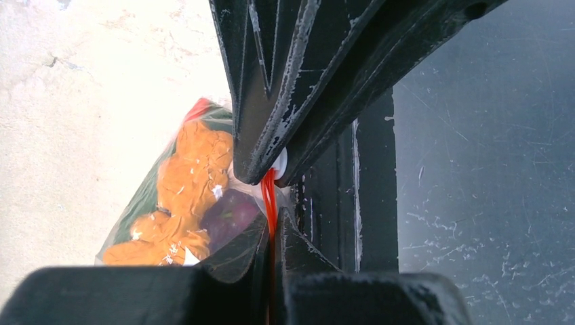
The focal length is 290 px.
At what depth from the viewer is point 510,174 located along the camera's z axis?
36.2cm

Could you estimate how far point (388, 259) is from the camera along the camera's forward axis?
0.332 metres

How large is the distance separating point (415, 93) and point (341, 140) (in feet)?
0.366

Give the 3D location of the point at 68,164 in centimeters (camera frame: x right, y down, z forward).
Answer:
(-23.4, 0.0, 30.4)

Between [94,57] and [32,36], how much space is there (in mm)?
66

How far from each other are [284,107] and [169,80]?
293 mm

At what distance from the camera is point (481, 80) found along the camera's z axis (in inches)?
14.55

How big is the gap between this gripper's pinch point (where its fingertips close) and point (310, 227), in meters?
0.190

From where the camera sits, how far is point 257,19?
0.080 metres

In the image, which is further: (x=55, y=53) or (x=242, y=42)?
(x=55, y=53)

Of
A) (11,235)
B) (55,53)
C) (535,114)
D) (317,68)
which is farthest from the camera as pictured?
(535,114)

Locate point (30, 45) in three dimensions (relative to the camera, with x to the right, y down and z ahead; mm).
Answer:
(-280, -128, 311)

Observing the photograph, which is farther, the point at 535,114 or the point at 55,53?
the point at 535,114

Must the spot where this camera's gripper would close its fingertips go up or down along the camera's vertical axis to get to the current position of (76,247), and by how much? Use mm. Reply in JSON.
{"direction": "down", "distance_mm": 62}

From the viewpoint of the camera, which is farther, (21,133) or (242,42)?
(21,133)

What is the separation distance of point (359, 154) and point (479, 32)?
23.1cm

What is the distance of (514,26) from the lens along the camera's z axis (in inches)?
15.08

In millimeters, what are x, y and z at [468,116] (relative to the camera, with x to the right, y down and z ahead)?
(221, -60, 363)

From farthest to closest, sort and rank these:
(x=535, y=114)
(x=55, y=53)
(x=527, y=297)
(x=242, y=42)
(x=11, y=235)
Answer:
(x=535, y=114), (x=527, y=297), (x=55, y=53), (x=11, y=235), (x=242, y=42)

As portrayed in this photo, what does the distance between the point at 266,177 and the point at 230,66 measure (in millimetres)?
42

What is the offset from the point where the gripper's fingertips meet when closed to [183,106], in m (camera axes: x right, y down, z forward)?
(-0.113, -0.088, 0.177)

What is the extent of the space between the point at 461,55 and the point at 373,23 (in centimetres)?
37.0

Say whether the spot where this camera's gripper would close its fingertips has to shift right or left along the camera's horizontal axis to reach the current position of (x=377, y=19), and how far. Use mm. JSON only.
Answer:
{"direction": "right", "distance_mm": 29}

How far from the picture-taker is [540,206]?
1.193 feet

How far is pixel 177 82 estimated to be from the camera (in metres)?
0.328

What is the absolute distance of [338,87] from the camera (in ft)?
0.274

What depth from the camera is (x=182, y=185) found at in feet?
0.640
